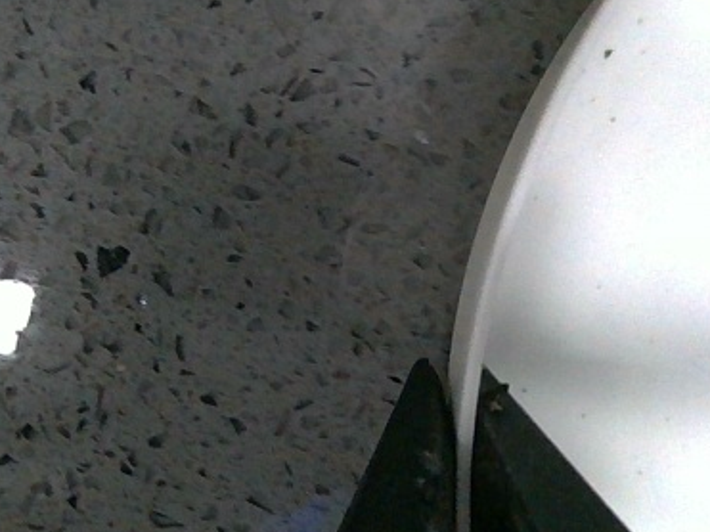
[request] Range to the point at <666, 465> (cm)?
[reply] Around 11.4cm.
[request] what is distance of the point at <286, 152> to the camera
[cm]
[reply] I'd estimate 9.8cm.
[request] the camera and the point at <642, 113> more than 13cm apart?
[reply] no
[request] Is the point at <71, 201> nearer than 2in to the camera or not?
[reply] no
